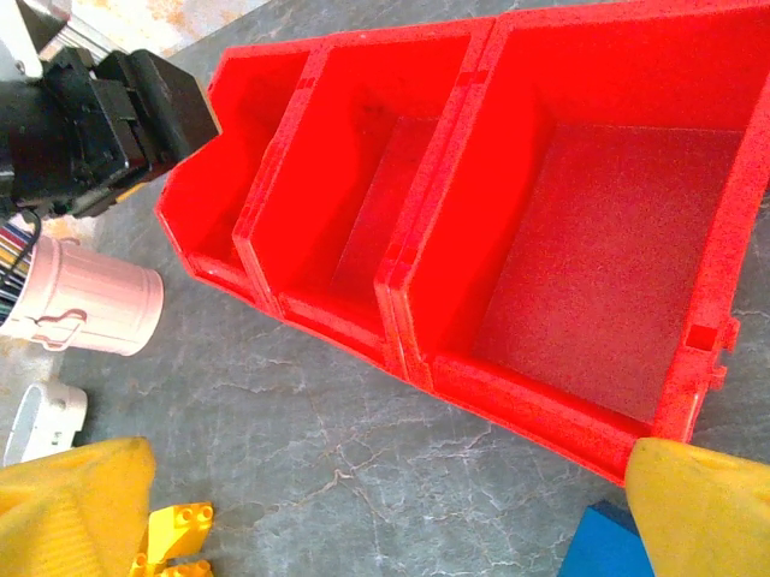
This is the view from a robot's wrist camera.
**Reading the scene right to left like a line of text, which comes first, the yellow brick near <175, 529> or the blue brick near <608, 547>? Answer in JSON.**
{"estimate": "the blue brick"}

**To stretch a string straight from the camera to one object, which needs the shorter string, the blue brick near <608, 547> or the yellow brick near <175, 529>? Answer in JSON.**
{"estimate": "the blue brick"}

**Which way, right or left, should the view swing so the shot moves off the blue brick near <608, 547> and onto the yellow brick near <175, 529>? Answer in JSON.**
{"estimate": "left"}

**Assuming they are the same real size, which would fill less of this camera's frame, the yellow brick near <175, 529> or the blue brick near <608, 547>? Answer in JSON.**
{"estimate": "the yellow brick"}

